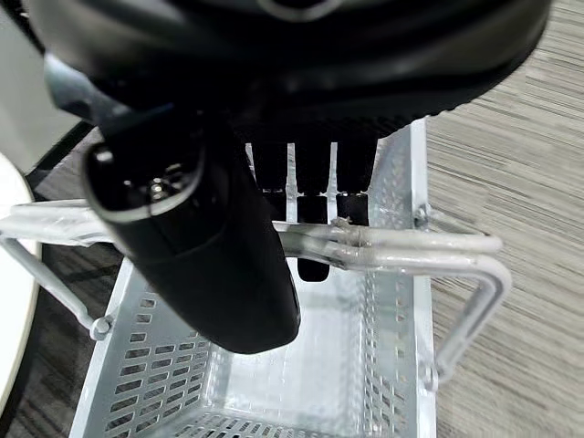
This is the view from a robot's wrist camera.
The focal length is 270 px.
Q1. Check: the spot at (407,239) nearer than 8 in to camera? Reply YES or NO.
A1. YES.

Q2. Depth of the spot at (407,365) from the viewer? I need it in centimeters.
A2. Approx. 20.6 cm.

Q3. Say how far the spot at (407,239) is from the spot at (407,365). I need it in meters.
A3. Approx. 0.153 m.

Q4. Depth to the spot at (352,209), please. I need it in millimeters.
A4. Approx. 137 mm.

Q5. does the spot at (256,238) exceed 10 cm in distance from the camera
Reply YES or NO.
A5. NO.

